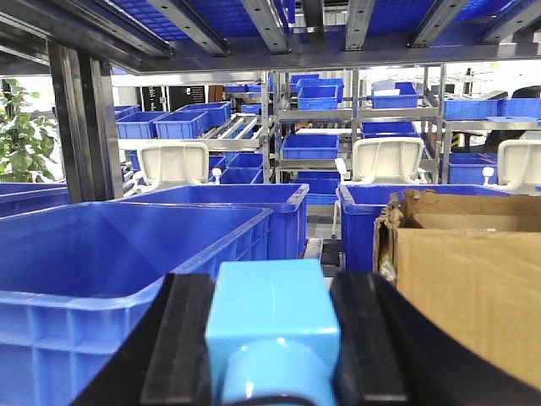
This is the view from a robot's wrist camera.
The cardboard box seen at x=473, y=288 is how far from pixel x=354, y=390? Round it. Pixel x=354, y=390 and the cardboard box seen at x=473, y=288 sit about 27 centimetres from each other.
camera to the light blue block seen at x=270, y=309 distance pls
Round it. The estimated depth of the light blue block seen at x=270, y=309 from the camera is 9 centimetres.
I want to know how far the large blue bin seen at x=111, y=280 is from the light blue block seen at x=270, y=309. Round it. Measured point to point, the large blue bin seen at x=111, y=280 and the light blue block seen at x=270, y=309 are 66 centimetres apart.
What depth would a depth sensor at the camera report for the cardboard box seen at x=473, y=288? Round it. The camera sees the cardboard box seen at x=473, y=288 at a depth of 31 centimetres.
